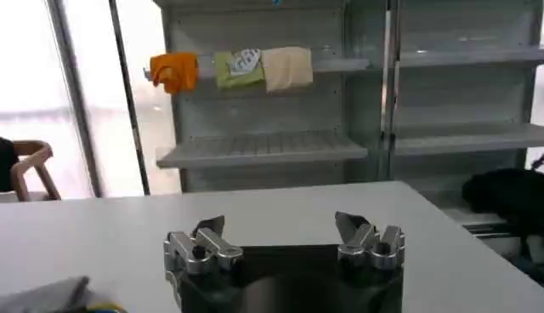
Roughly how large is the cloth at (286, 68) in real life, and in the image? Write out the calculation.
Physical size ≈ 18.7 cm
Edge pixels: (264, 71), (311, 65)
Apparent size = √((311 - 264)² + (71 - 65)²) = 47 px
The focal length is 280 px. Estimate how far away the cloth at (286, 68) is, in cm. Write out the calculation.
Depth = focal length · physical size / apparent size = 280 · 18.7 / 47 = 111.4 cm
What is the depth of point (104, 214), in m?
0.58
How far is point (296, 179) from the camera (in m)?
1.59
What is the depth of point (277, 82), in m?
1.11
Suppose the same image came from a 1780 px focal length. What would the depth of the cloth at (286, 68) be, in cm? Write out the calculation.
Depth = focal length · physical size / apparent size = 1780 · 18.7 / 47 = 708.2 cm
